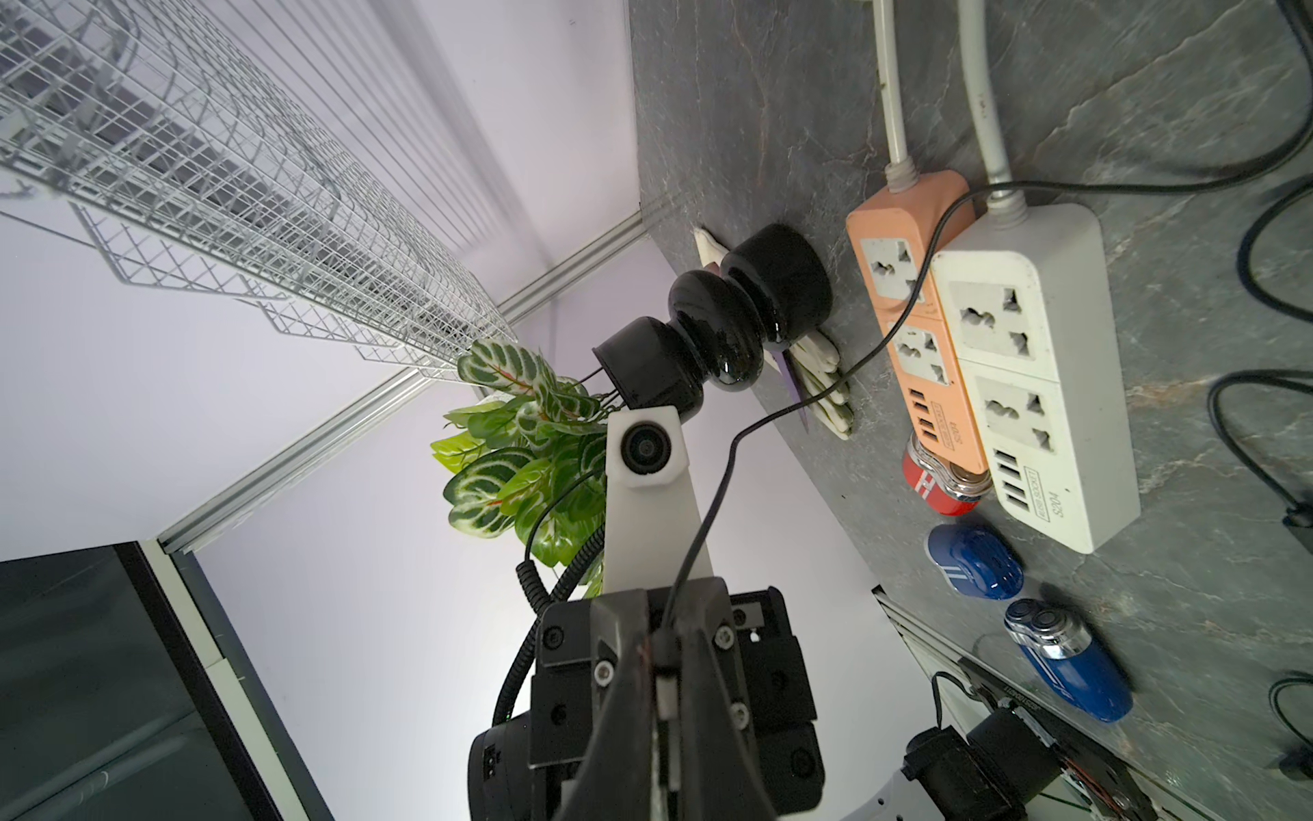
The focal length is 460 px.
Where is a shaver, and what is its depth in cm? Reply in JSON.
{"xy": [1073, 662], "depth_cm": 30.1}
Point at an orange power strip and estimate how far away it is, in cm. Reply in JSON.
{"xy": [891, 226], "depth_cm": 22.1}
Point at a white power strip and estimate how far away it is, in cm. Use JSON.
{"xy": [1023, 278], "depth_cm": 17.4}
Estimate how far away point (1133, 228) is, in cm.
16.1
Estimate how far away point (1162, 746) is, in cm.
31.2
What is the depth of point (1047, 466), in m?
0.216
